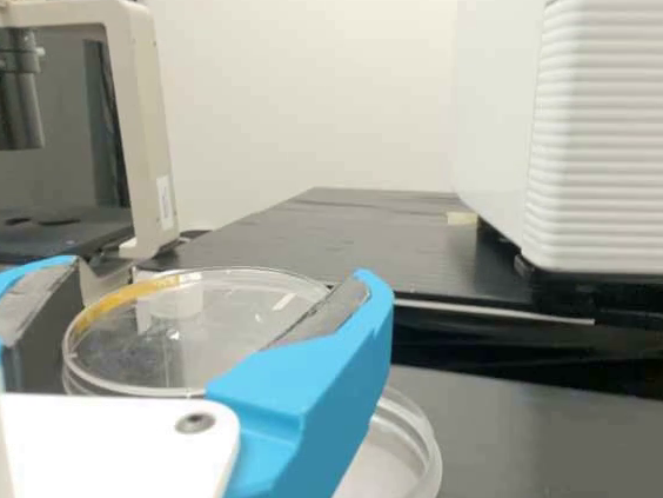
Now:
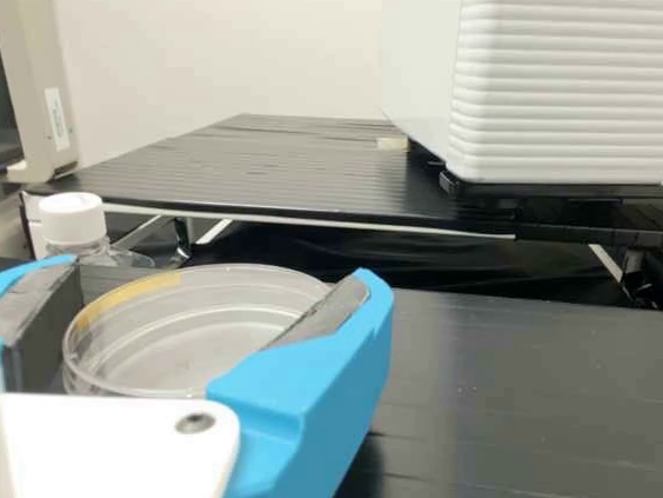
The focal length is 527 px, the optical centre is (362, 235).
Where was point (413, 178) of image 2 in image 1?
[484, 257]
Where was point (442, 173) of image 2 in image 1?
[517, 257]
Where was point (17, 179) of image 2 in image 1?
[127, 255]
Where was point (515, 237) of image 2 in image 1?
[594, 322]
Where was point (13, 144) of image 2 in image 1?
[126, 222]
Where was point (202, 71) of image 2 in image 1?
[283, 148]
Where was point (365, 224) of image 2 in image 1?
[439, 304]
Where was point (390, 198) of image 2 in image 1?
[462, 278]
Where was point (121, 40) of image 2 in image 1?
[212, 122]
